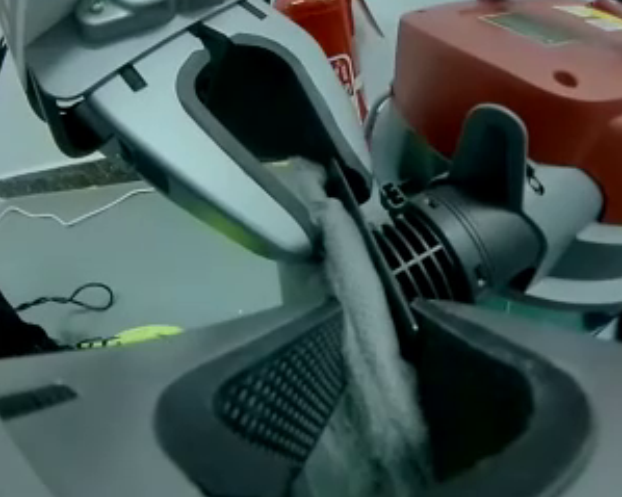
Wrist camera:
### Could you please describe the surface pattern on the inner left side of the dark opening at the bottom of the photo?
It has a grid of many small, closely spaced holes or dimples.

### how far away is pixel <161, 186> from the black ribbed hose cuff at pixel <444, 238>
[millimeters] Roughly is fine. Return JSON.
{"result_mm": 111}

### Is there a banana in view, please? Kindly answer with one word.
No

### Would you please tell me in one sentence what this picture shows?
A close-up view past grey gripper parts shows a greyish strip of material hanging between them, with a red-topped machine with a black ribbed part behind and a light floor to the left.

